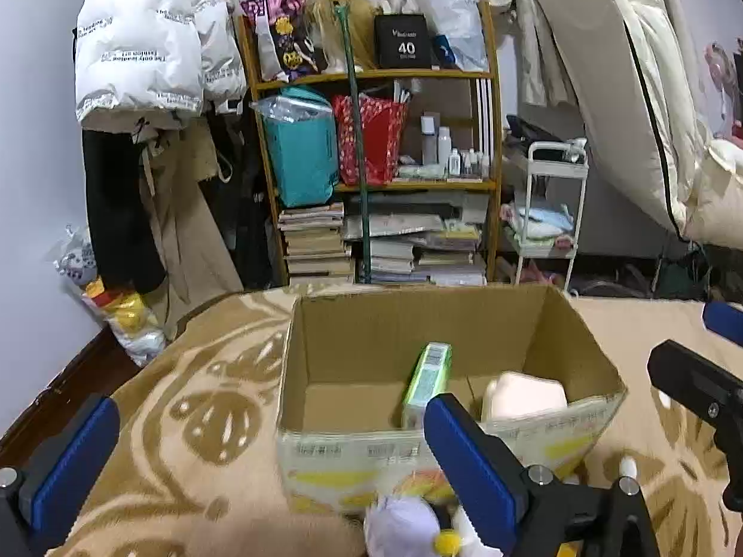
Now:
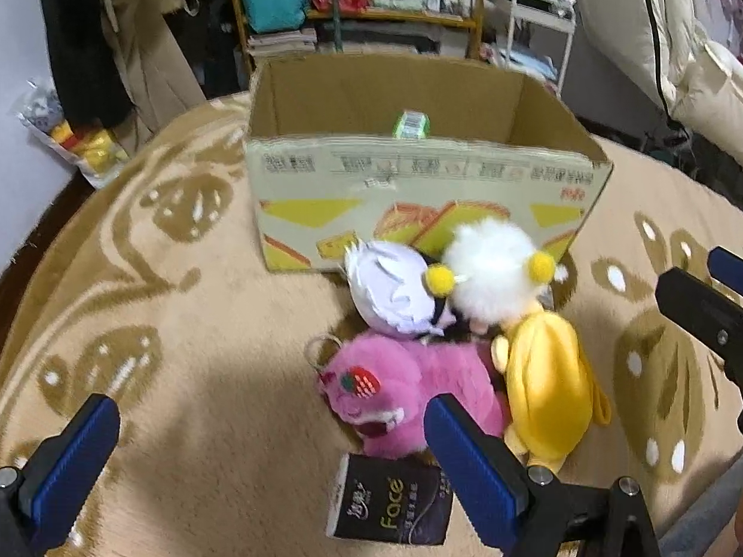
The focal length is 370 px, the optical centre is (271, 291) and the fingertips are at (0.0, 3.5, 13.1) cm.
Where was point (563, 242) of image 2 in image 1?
[576, 459]
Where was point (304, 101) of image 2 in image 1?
[334, 340]
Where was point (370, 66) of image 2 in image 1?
[397, 303]
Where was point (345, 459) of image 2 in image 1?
out of view
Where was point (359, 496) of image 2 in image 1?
out of view
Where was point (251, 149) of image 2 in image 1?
[282, 438]
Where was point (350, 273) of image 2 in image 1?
[367, 530]
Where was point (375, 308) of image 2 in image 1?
out of view
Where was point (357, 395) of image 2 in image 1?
out of view
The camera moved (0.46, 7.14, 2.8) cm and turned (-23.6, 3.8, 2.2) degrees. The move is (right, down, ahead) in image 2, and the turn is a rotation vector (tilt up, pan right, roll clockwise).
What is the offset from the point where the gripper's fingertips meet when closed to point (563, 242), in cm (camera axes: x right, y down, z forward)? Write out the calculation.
Same point in image 1: (576, 459)
Lens distortion: too large to triangulate
Estimated depth ~ 21.7 cm
Right of the camera ~ 22.5 cm
Down from the camera ~ -3.7 cm
Offset = (right, down, depth) - fingertips = (22.5, -3.7, 21.7) - (0.0, 3.5, 13.1) = (22.5, -7.2, 8.6) cm
Would the fingertips close on that exact spot? no
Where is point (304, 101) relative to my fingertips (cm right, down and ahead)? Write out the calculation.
Same point in image 1: (334, 340)
Lens distortion: too large to triangulate
Estimated depth ~ 29.2 cm
Right of the camera ~ 2.9 cm
Down from the camera ~ -16.6 cm
Offset = (right, down, depth) - fingertips = (2.9, -16.6, 29.2) - (0.0, 3.5, 13.1) = (2.9, -20.1, 16.1) cm
Would the fingertips close on that exact spot? no
